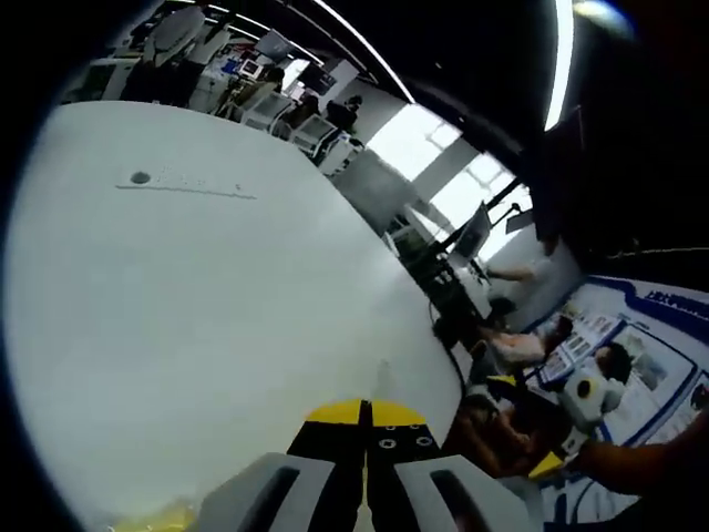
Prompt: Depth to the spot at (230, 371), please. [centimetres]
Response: Its depth is about 18.8 cm.

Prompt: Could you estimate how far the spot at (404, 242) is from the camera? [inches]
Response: Its depth is about 88.0 in.

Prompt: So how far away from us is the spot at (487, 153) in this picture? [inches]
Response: It's roughly 146.0 in from the lens.

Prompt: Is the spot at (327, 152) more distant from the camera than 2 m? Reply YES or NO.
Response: YES

